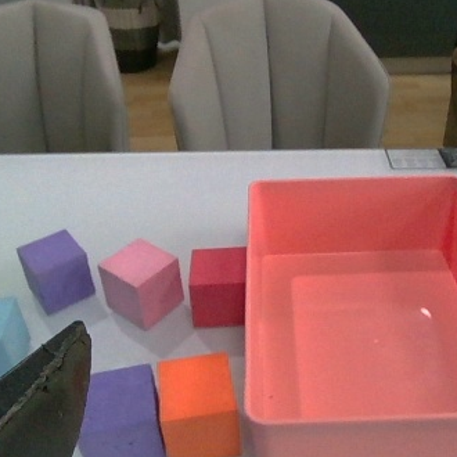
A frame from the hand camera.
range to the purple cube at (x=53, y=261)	23.3 inches
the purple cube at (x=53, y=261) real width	2.6 inches
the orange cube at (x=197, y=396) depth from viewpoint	17.2 inches
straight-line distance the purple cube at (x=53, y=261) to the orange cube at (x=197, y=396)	10.0 inches
